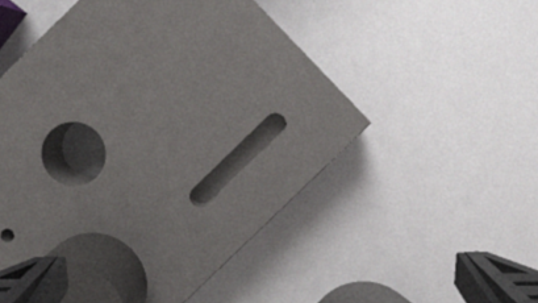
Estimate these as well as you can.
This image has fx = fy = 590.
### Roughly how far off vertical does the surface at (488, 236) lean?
90 degrees

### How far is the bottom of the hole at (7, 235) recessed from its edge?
10 mm

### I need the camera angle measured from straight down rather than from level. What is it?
7 degrees

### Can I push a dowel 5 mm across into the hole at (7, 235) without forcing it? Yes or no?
yes

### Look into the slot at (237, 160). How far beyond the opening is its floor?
8 mm

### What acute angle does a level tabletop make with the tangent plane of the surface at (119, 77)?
0 degrees

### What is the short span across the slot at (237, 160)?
10 mm

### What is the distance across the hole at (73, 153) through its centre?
30 mm

